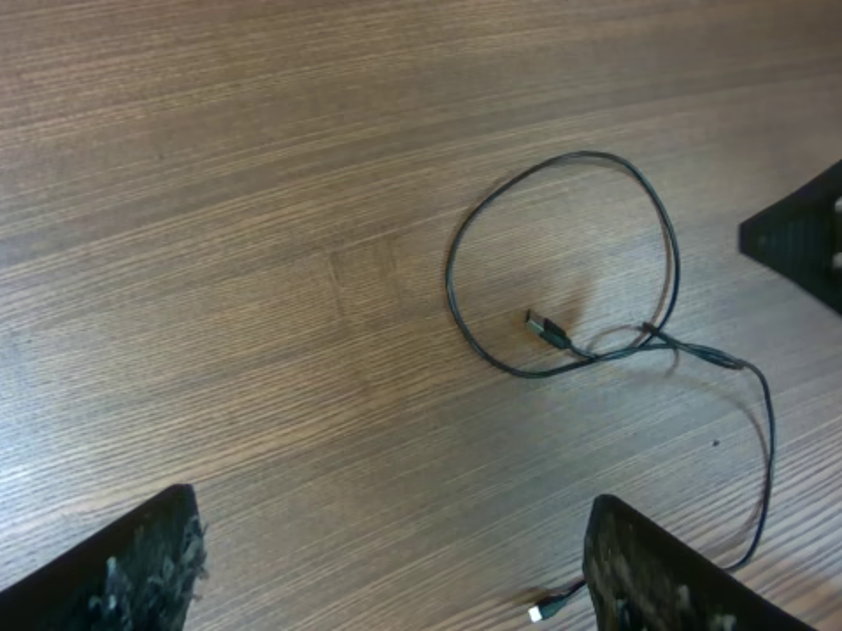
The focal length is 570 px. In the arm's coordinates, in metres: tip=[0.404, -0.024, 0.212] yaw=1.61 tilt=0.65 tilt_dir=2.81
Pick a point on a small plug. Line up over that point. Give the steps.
Small plug: at (537, 323)
Where the gripper would land: (287, 433)
Offset right in the picture ≈ 0.153 m
Offset up in the picture ≈ 0.068 m
Picture right, in the arm's axes = (cos(yaw), sin(yaw)) = (cos(1.61), sin(1.61)) = (-0.039, 0.999)
Picture up, in the arm's axes = (-sin(yaw), cos(yaw)) = (-0.999, -0.039)
Move = offset right * picture right + offset up * picture up = 0.153 * (-0.039, 0.999) + 0.068 * (-0.999, -0.039) = (-0.074, 0.150) m
Goal = tip + move = (0.404, -0.024) + (-0.074, 0.150) = (0.330, 0.126) m
Distance to move = sqrt((-0.074)^2 + 0.150^2) = 0.167 m
Lined up to begin with (within 0.02 m)? 0.167 >= 0.02, so no
